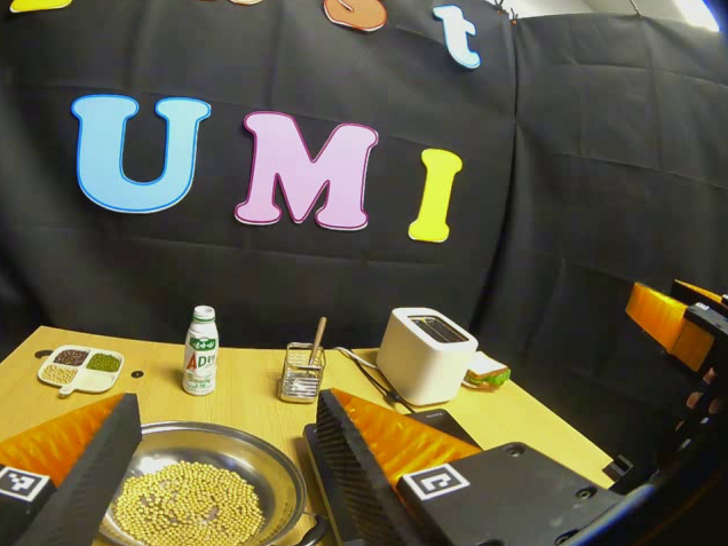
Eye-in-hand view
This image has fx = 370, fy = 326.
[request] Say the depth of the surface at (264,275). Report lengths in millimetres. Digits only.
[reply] 918
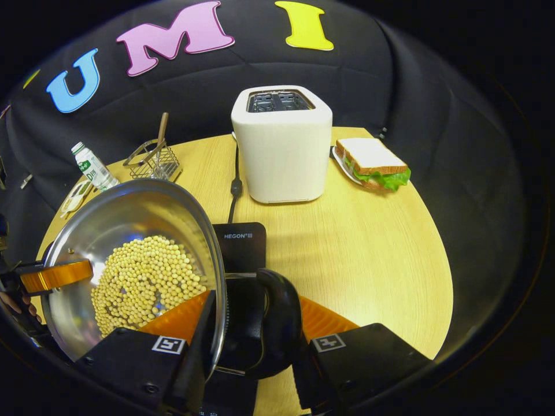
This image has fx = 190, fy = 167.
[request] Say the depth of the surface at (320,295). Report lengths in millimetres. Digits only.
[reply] 197
